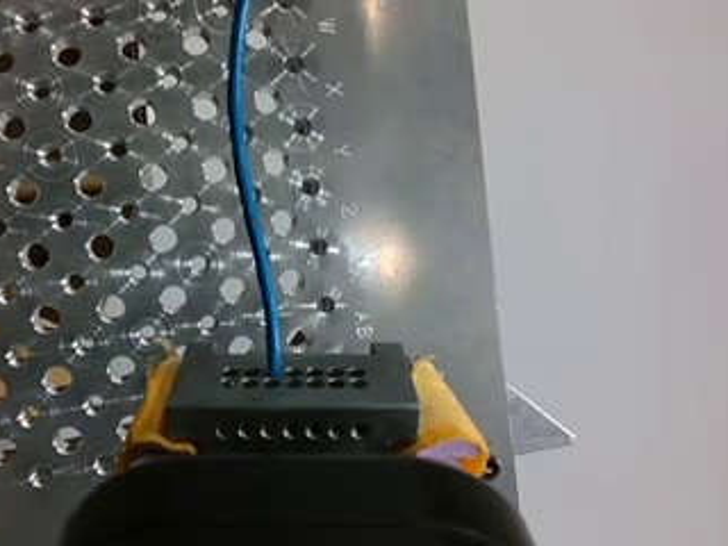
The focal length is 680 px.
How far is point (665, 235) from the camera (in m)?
0.266
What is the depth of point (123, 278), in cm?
21.9
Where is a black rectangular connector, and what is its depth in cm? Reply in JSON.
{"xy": [342, 408], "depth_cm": 10.6}
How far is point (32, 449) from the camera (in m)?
0.219
